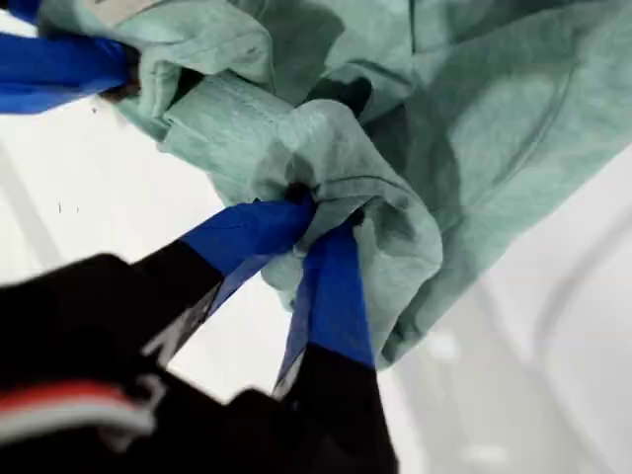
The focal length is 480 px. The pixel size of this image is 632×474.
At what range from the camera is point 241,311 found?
0.285 m

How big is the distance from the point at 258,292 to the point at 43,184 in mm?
198

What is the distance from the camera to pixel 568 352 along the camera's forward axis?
19.1cm

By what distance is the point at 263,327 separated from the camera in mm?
280

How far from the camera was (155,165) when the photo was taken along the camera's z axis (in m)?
0.291

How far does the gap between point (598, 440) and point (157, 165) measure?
258 millimetres

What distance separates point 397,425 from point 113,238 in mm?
218

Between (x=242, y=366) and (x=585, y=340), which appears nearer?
(x=585, y=340)

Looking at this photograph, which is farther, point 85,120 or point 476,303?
point 85,120

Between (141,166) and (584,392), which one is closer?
(584,392)

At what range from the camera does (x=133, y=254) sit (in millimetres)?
321

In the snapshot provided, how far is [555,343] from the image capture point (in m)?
0.193

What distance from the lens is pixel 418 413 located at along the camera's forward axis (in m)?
0.234

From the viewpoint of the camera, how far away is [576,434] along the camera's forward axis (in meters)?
0.195

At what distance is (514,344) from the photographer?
0.202 meters

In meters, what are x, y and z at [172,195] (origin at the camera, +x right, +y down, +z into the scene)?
(-0.084, -0.025, 0.289)

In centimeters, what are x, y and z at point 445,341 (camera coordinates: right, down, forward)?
(6.0, 4.7, 21.9)

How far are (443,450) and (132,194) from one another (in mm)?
231

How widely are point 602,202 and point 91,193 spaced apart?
29.8 centimetres

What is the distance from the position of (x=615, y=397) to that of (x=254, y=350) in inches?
7.15

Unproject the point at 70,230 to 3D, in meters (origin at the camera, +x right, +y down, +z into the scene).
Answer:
(-0.175, -0.005, 0.352)
